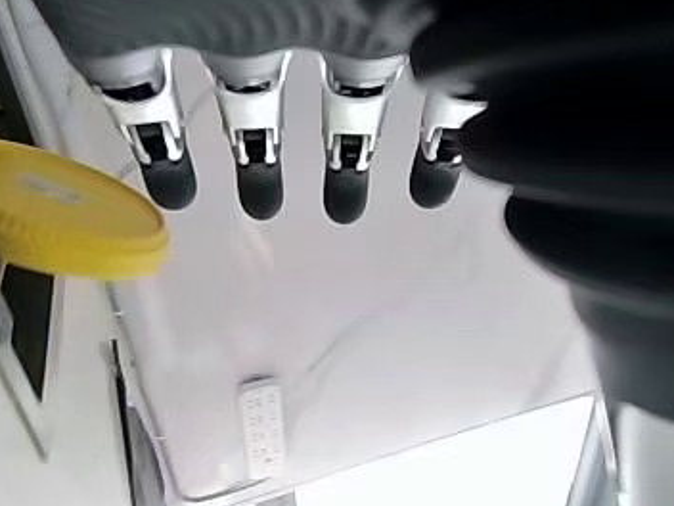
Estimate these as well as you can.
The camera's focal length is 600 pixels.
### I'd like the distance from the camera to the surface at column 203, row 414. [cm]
96.2 cm.

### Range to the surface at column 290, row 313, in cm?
90.9 cm.

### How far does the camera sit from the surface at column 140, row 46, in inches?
3.8 in.

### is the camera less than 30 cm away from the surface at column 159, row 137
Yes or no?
Yes.

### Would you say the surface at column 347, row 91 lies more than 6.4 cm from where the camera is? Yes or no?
Yes.

